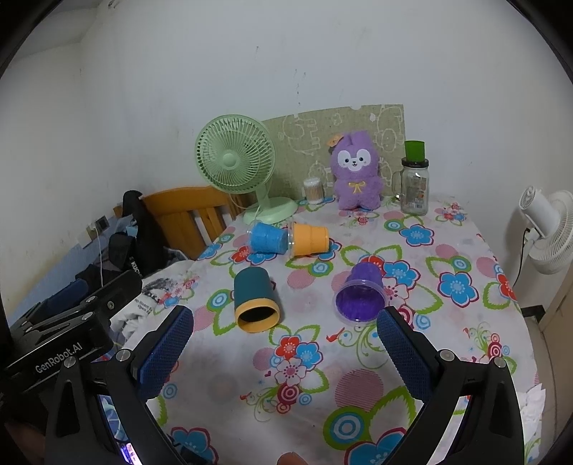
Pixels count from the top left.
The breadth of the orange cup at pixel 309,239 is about 3 in.
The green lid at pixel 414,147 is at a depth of 16 in.
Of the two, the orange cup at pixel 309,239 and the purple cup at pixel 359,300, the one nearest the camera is the purple cup.
